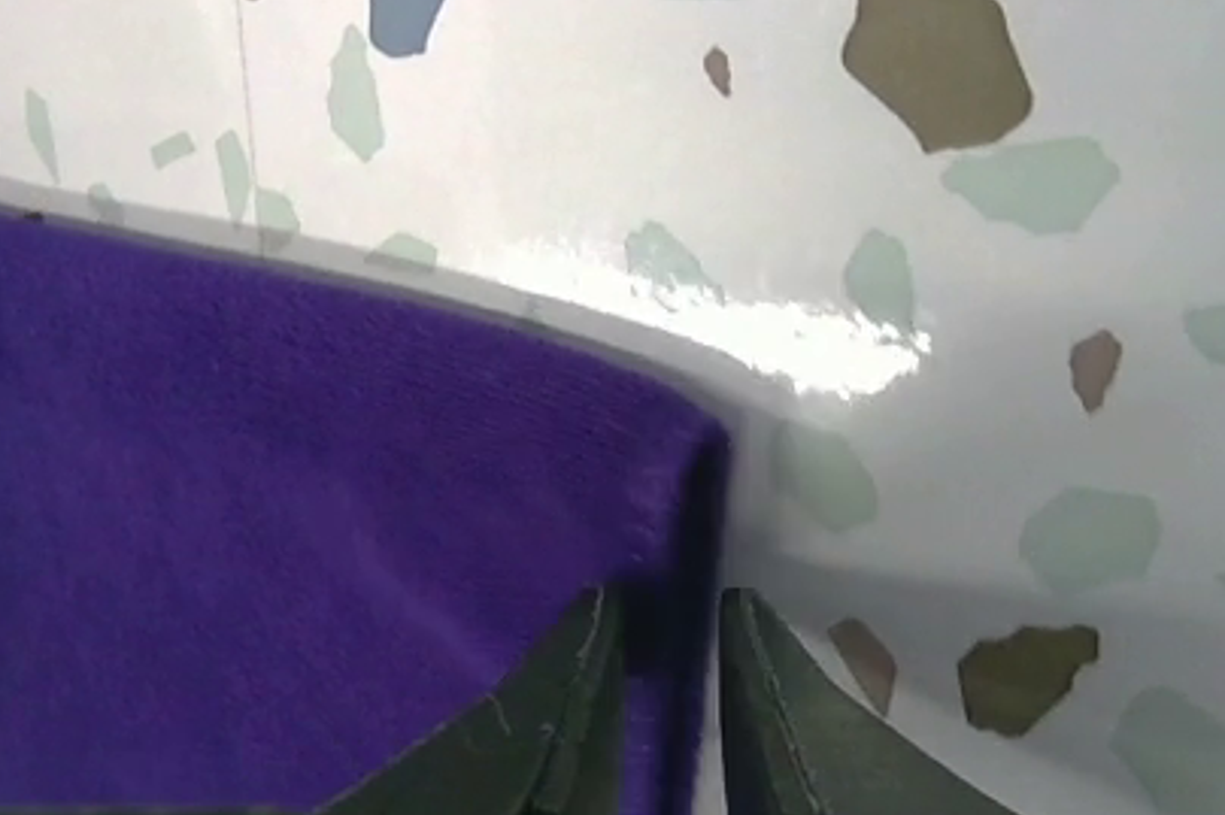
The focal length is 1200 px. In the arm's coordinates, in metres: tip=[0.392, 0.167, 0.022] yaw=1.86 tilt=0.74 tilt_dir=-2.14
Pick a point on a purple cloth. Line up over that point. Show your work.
Purple cloth: at (71, 513)
Where the gripper would land: (679, 607)
Offset right in the picture ~ -0.130 m
Offset up in the picture ~ -0.012 m (as if seen from straight overhead; perspective puts the point's pixel above the landing spot)
Picture right, in the arm's axes = (cos(yaw), sin(yaw)) = (cos(1.86), sin(1.86)) = (-0.285, 0.958)
Picture up, in the arm's axes = (-sin(yaw), cos(yaw)) = (-0.958, -0.285)
Move = offset right * picture right + offset up * picture up = -0.130 * (-0.285, 0.958) + (-0.012) * (-0.958, -0.285) = (0.049, -0.121) m
New position = tip + move = (0.392, 0.167) + (0.049, -0.121) = (0.441, 0.046) m
Length of the move = sqrt(0.049**2 + (-0.121)**2) = 0.131 m
Lined up before moving (within 0.02 m)? 0.131 >= 0.02, so no
